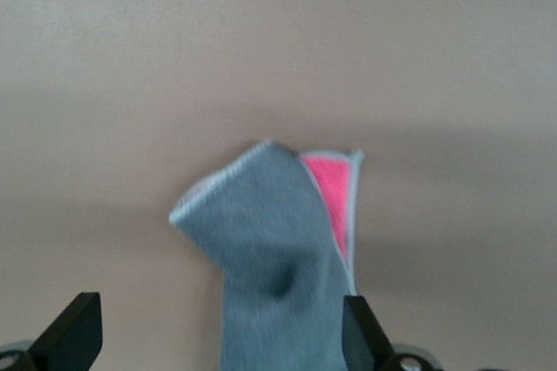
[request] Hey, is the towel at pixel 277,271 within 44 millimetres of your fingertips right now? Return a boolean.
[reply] False
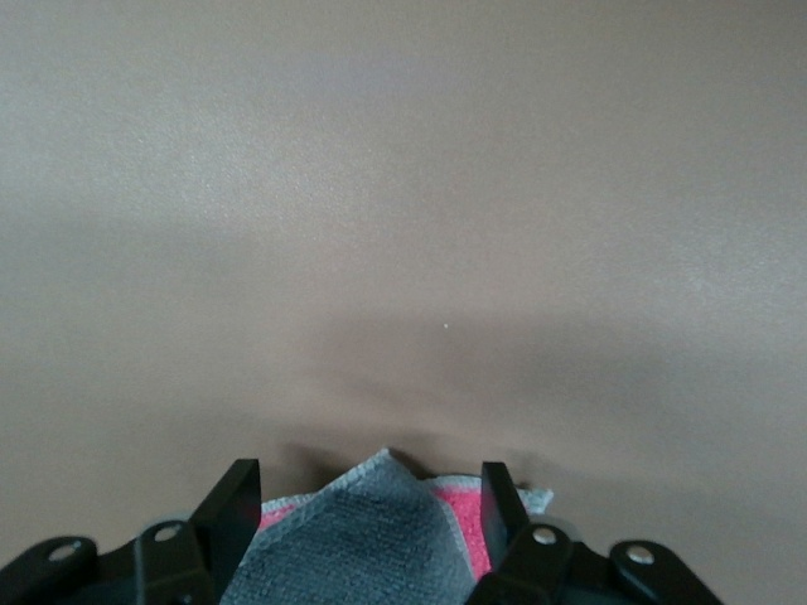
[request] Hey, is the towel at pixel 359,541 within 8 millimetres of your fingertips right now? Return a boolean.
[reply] False
